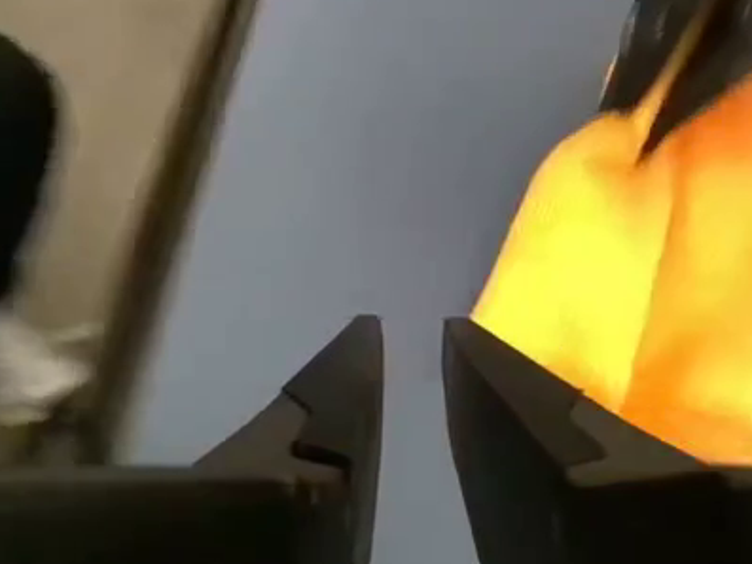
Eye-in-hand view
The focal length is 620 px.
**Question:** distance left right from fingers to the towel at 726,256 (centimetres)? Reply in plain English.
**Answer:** Best guess: 10.8 cm to the right.

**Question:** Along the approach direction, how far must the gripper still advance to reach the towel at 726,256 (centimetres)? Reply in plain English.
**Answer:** 8.1 cm from the fingertips.

